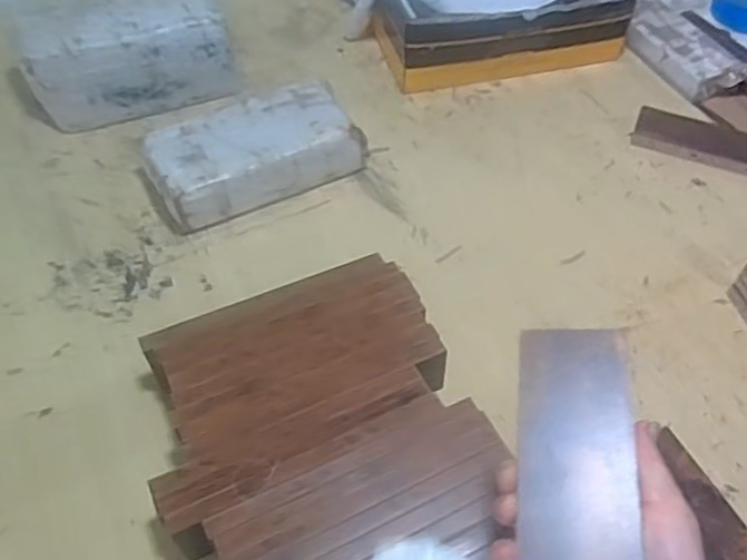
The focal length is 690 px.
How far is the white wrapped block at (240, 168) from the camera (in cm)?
73.0
